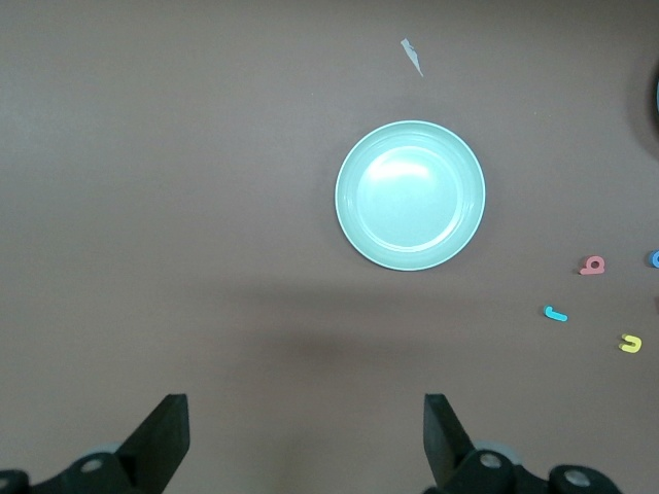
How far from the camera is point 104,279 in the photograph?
0.585 m

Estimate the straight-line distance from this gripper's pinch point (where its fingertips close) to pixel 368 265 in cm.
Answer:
40.7

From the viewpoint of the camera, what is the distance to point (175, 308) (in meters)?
0.585

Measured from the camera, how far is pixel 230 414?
59.9 centimetres

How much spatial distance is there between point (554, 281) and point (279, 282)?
0.387 m

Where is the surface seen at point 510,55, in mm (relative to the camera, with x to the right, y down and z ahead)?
(235, -261, 524)

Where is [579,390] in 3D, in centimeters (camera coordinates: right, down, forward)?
(35.7, 20.1, 57.2)

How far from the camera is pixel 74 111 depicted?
558mm

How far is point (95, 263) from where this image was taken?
1.911 ft

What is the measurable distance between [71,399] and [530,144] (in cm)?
77.0

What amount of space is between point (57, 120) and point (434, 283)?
582mm

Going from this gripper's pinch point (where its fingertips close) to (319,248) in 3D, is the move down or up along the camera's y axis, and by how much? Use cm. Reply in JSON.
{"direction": "up", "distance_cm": 6.6}

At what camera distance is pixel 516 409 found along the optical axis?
1.899 ft

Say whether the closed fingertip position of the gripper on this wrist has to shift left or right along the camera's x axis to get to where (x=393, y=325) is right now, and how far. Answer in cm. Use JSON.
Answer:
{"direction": "right", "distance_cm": 9.8}

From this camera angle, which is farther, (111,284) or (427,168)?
(111,284)

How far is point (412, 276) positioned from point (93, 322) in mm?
477

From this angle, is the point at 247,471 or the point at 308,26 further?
the point at 247,471

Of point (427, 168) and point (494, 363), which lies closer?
point (427, 168)

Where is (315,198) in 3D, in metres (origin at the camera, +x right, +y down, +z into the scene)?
(-0.024, -0.074, 0.557)

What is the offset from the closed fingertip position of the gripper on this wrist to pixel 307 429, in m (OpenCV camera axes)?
(-0.028, 0.205, 0.432)

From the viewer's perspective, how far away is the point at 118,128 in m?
0.558

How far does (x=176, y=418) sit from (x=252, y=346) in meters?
0.458

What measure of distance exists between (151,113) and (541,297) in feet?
1.983

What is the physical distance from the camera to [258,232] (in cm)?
56.6

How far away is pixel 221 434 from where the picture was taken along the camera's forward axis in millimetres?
604
